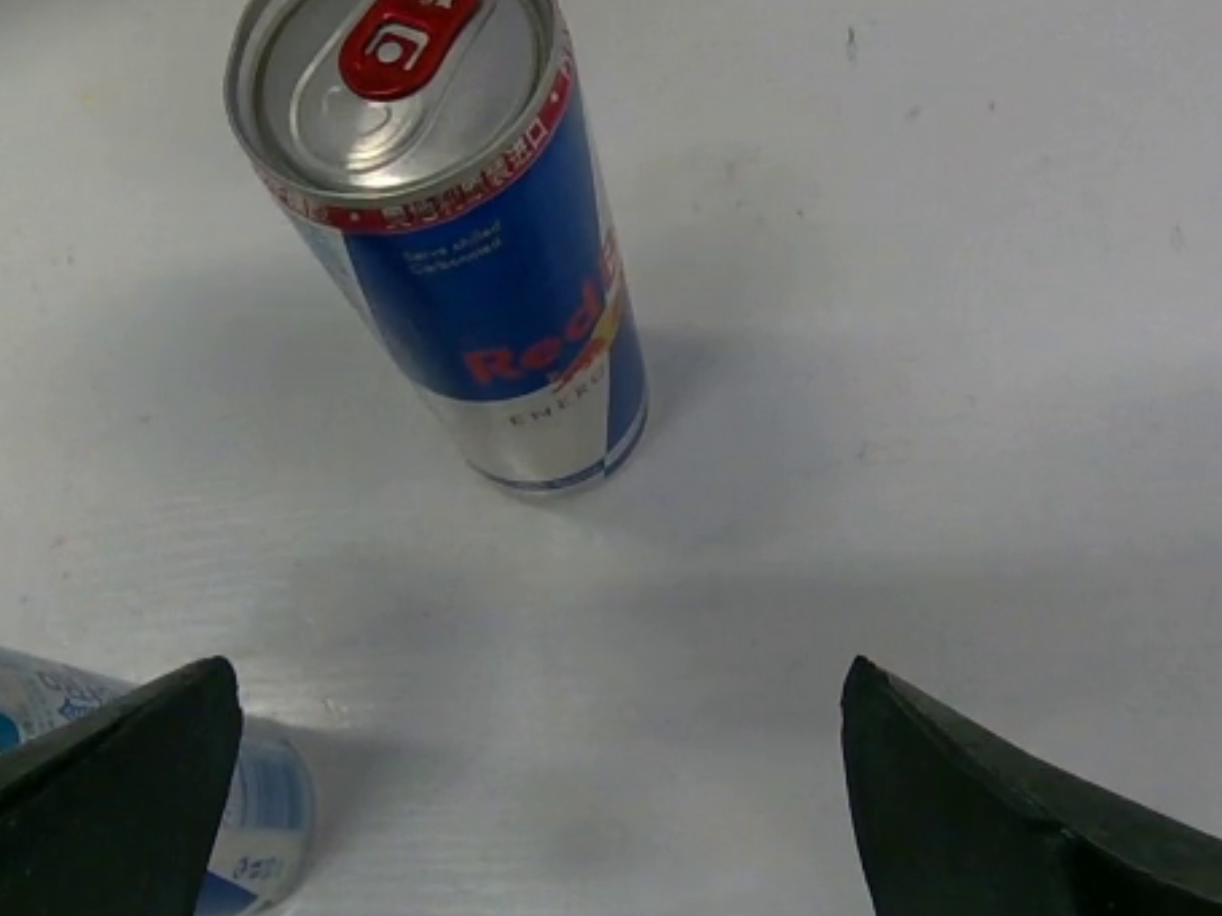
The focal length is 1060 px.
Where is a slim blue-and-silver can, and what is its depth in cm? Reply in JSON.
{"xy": [471, 218], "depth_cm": 15.6}
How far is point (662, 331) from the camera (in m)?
0.28
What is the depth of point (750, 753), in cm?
25.0
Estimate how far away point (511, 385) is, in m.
0.21
